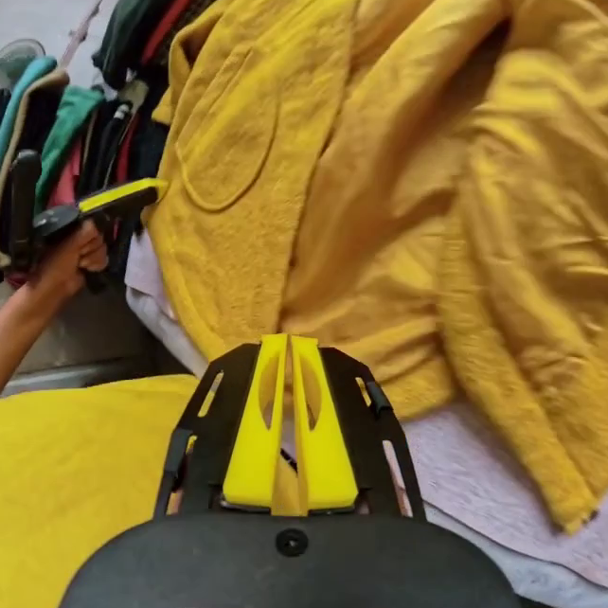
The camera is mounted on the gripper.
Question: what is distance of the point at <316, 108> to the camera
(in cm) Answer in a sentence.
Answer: From where the picture was taken, the point at <316, 108> is about 18.8 centimetres away.

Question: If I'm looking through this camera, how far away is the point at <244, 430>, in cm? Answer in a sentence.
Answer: The camera is separated from the point at <244, 430> by 6.9 centimetres.

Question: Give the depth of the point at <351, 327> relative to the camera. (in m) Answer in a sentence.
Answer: The distance between the lens and the point at <351, 327> is 0.196 metres.

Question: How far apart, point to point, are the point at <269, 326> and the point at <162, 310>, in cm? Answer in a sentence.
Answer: From the point at <269, 326> to the point at <162, 310> it is 31.6 centimetres.

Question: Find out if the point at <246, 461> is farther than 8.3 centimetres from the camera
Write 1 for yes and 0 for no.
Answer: 0

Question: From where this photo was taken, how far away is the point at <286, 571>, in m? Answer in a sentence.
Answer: Relative to the camera, the point at <286, 571> sits at a depth of 0.032 metres.

